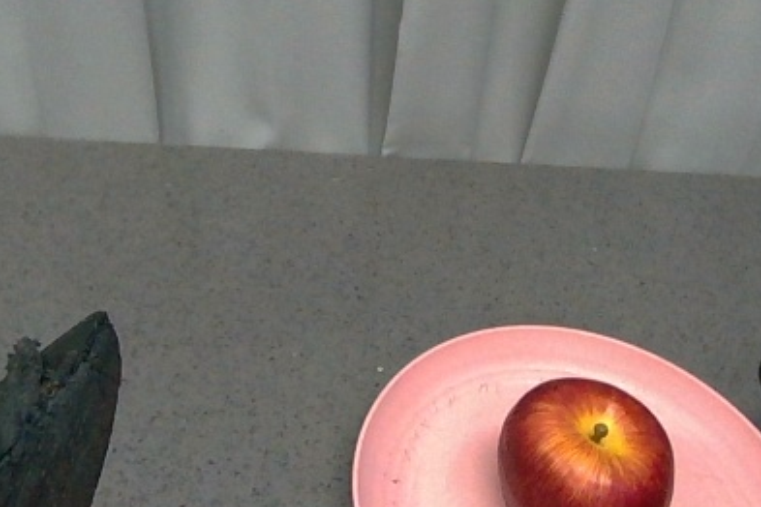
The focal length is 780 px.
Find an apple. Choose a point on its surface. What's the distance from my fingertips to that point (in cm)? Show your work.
Where the fingertips would meet: pixel (440, 341), depth: about 10.2 cm
Apple: pixel (585, 455), depth: about 33.7 cm
Ahead = object depth - fingertip depth = 33.7 - 10.2 = 23.5 cm
Right of the fingertips: about 8.8 cm
Down from the fingertips: about 9.3 cm
Distance = sqrt(ahead^2 + right^2 + down^2) = sqrt(23.5^2 + 8.8^2 + 9.3^2) = 26.8 cm
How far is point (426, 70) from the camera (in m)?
0.64
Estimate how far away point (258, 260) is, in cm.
56.0
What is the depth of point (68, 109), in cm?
67.3
